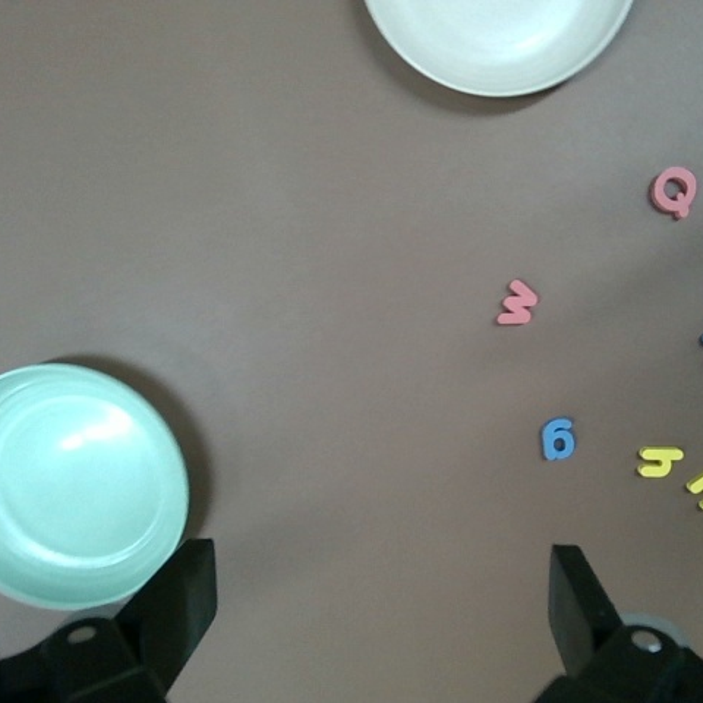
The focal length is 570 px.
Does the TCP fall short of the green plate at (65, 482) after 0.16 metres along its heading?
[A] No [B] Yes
B
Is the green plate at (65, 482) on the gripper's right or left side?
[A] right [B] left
B
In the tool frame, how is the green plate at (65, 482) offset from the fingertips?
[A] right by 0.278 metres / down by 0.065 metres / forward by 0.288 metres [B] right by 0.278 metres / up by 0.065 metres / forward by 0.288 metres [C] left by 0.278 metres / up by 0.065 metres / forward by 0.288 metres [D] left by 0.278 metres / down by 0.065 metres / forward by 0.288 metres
D
